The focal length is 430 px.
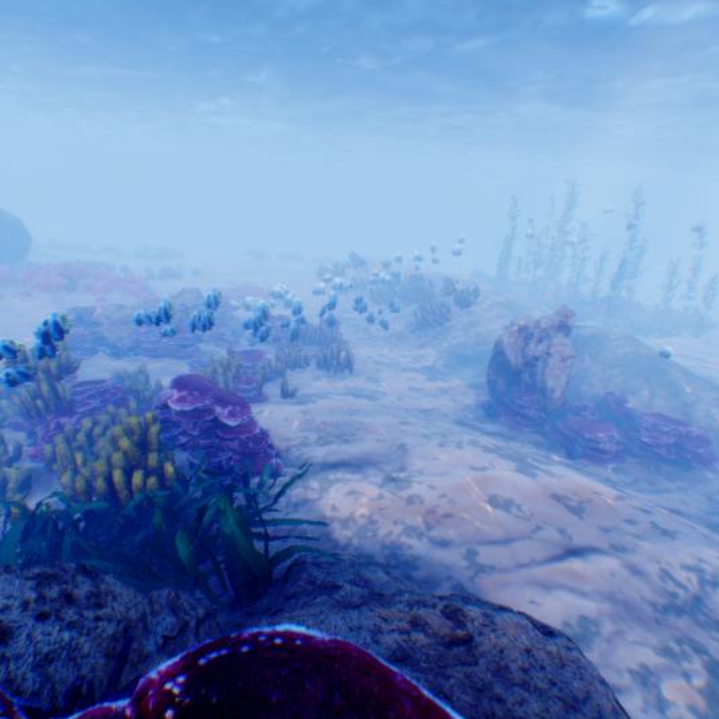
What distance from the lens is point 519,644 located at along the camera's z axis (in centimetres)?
261

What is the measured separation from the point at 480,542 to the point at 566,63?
24383mm

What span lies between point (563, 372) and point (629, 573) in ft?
22.0

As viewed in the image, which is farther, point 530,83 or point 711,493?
point 530,83

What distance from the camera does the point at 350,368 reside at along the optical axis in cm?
1381

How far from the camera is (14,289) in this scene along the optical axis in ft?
56.1

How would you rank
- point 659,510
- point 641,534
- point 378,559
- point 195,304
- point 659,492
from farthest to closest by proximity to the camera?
1. point 195,304
2. point 659,492
3. point 659,510
4. point 641,534
5. point 378,559

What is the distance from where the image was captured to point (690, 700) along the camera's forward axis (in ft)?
11.3

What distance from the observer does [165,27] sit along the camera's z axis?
739 inches

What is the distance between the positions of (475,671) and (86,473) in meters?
5.82

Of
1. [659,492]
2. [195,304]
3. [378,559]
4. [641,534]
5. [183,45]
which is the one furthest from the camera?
[183,45]

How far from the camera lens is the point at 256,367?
1227cm

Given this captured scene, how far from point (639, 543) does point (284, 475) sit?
14.1 feet

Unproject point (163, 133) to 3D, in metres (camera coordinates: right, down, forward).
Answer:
(-23.35, -26.88, 48.72)

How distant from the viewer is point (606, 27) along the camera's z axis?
1662 centimetres

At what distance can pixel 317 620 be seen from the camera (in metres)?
2.79

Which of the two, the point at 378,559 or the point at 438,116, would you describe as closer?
the point at 378,559

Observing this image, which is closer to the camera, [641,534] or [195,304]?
[641,534]

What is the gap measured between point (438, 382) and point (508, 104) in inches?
942

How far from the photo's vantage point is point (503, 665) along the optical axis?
2465mm

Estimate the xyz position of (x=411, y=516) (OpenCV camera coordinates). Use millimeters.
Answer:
(607, 1836, 5213)

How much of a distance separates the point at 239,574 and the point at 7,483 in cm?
551

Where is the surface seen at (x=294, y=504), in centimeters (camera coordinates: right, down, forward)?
(-82, 181, 549)
